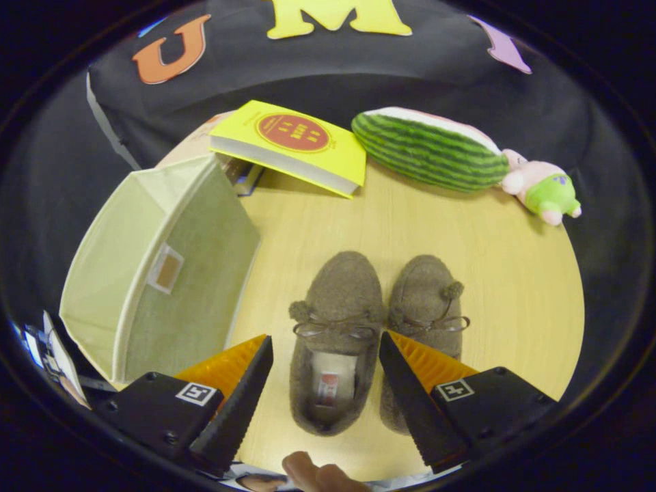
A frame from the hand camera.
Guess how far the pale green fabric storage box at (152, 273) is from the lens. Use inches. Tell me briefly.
Somewhere near 5.1 inches.

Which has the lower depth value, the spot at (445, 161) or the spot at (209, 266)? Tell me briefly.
Looks like the spot at (209, 266).

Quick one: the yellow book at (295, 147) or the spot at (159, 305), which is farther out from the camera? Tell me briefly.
It's the yellow book at (295, 147).

